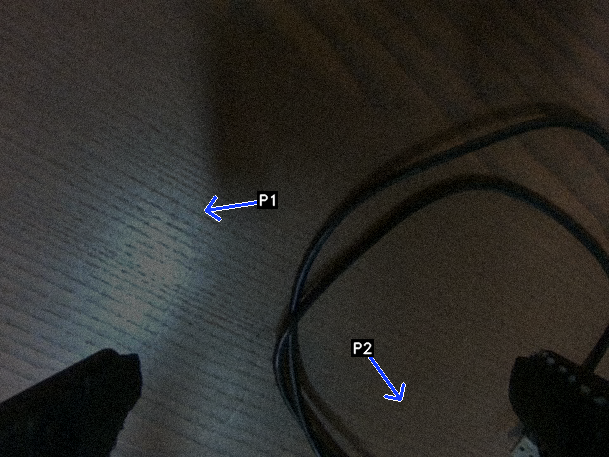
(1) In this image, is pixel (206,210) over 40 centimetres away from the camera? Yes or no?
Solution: No
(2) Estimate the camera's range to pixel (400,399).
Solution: Roughly 20.9 centimetres
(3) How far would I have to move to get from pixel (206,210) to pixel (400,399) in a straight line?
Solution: Roughly 13.6 centimetres
